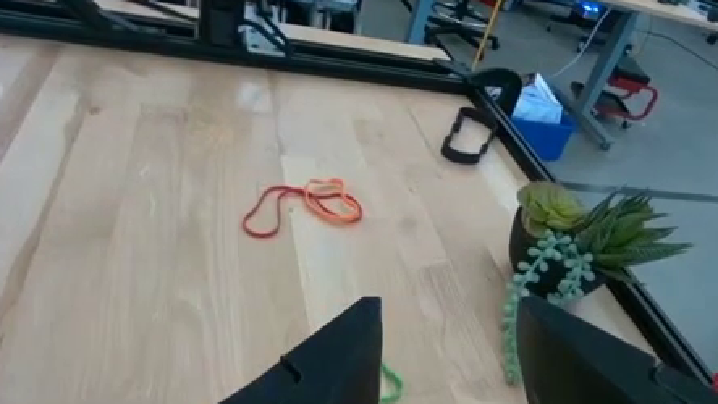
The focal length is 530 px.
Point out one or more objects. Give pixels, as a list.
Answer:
- orange band [335, 215]
- green band [387, 383]

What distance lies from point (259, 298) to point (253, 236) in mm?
69

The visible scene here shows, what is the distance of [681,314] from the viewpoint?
180.4 centimetres

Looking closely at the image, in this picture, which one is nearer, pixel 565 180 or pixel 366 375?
pixel 366 375

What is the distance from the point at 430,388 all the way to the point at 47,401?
0.231 meters

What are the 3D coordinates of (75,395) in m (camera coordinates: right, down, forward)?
(-0.161, 0.110, 0.304)

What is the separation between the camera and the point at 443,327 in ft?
1.324

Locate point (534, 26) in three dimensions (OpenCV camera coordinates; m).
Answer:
(1.371, -1.365, 4.048)

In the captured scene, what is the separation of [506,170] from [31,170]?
1.578ft

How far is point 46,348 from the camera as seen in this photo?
0.325m

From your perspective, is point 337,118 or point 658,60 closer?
point 337,118

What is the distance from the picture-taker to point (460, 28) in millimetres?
3349

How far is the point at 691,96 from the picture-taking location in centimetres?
387.7

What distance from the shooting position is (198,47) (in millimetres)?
674

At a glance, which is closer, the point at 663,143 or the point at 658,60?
the point at 663,143

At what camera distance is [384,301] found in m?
0.413

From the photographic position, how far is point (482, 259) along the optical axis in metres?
0.482

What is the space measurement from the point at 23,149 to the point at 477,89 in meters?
0.570
